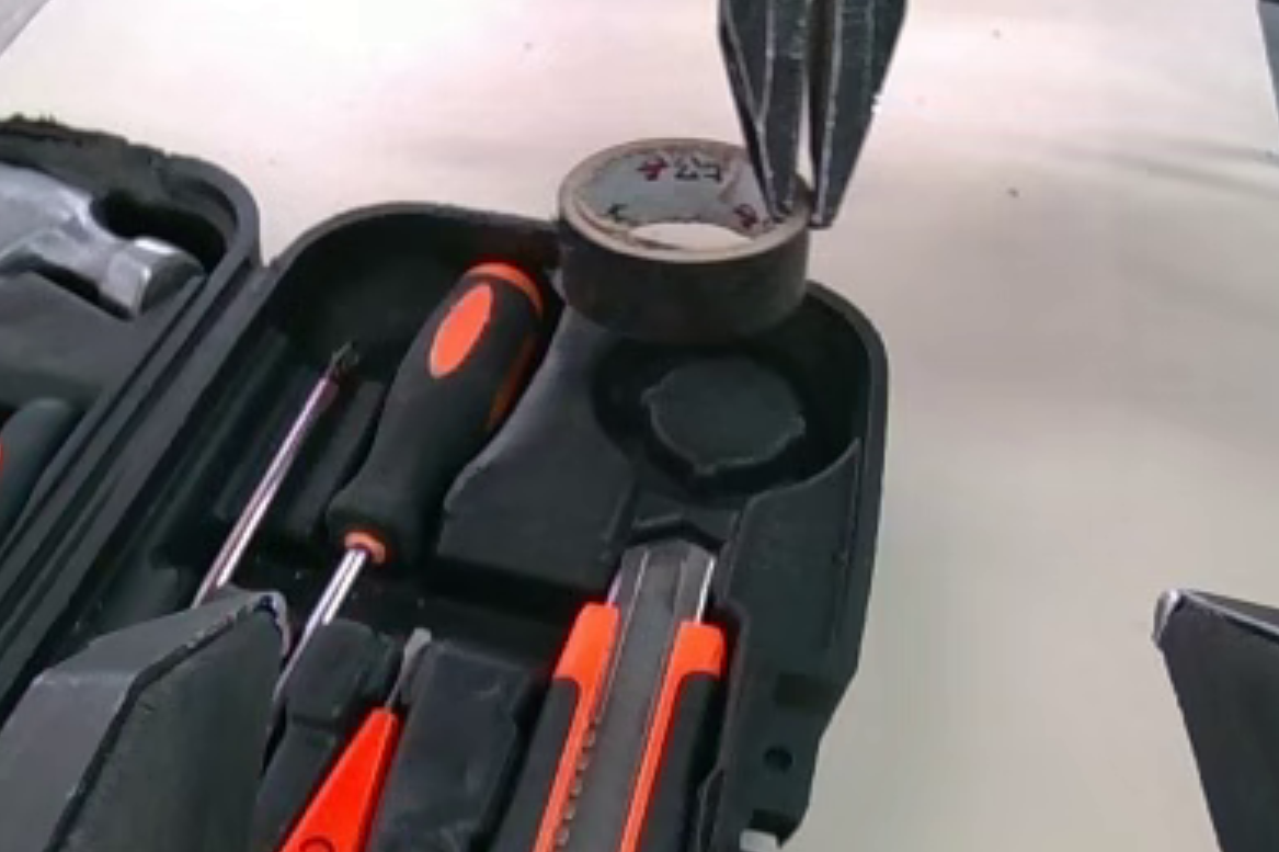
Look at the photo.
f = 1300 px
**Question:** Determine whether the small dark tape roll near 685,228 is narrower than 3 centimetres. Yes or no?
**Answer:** no

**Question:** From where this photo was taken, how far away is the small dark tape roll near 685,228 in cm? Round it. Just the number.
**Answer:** 28

